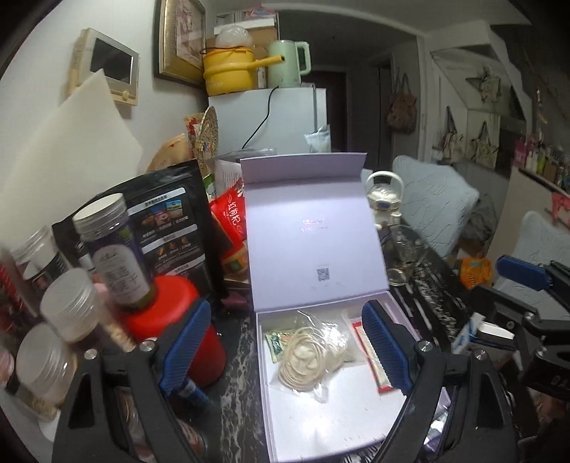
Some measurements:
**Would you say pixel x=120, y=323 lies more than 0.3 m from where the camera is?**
no

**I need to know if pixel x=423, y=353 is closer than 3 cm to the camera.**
no

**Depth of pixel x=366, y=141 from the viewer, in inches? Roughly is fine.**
approximately 117 in

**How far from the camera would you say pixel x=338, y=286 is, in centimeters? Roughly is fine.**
approximately 33 cm

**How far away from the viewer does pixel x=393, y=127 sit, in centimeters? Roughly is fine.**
approximately 184 cm

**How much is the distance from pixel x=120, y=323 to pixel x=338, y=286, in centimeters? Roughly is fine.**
approximately 30 cm

